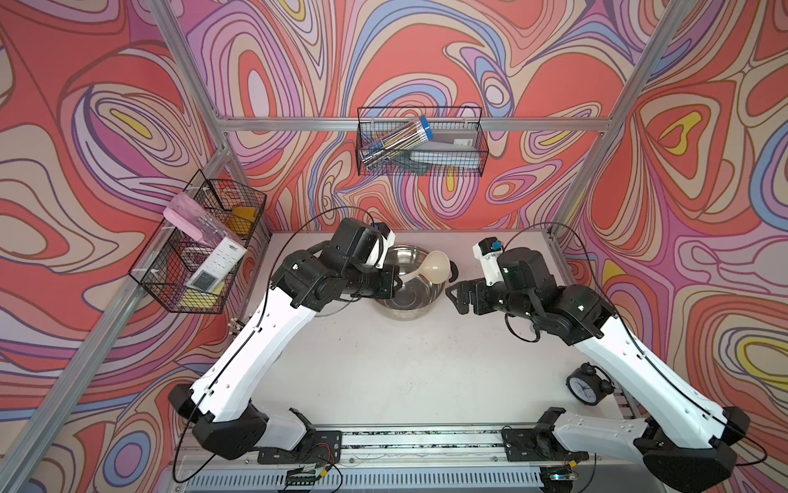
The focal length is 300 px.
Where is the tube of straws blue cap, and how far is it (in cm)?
(416, 133), 78.9 cm
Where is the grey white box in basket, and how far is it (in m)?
(458, 146), 0.901 m
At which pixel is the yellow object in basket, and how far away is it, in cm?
(241, 218), 79.3 cm
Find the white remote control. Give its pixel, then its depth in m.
(221, 257), 0.692 m
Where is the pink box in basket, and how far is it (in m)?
(195, 217), 0.729 m
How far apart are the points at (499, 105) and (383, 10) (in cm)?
40.8
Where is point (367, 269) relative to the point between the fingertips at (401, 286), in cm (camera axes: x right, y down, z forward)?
-6.1, -4.0, -11.9
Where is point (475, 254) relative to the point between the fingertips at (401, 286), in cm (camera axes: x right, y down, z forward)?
15.3, -6.7, -3.7
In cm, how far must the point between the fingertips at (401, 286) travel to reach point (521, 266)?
26.4
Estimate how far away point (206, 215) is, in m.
0.736
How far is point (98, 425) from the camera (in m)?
0.560
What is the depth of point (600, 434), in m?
0.542
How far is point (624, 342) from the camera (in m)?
0.422
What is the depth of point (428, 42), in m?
0.781
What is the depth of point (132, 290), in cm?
60.5
